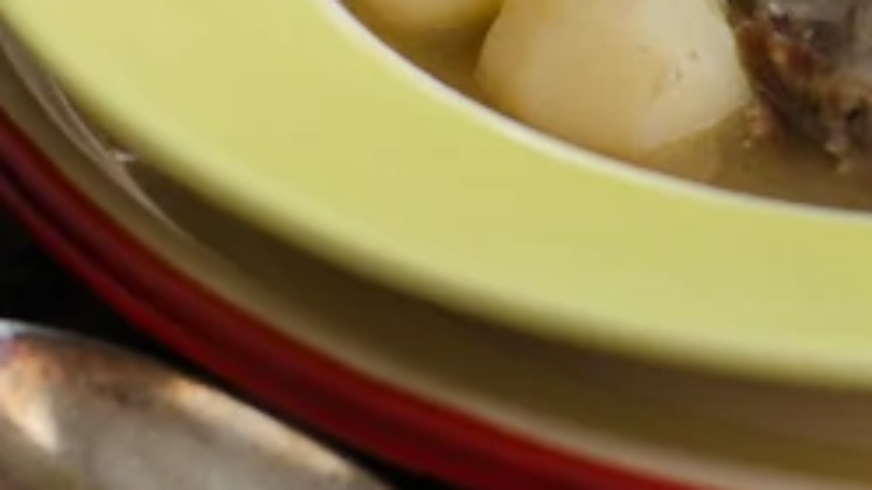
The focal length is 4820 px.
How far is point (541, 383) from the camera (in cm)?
54.7
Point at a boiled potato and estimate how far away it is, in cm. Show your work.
Position in the image: (614, 50)
Edges: (485, 47), (737, 57)
Size in the image = √((737 - 485)² + (57 - 47)²) = 252 px
True size ≈ 3.1 cm
Distance = focal length × true size / size in the image = 4820 × 3.1 / 252 = 59.3 cm
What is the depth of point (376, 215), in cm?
53.8
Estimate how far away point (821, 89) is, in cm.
58.4
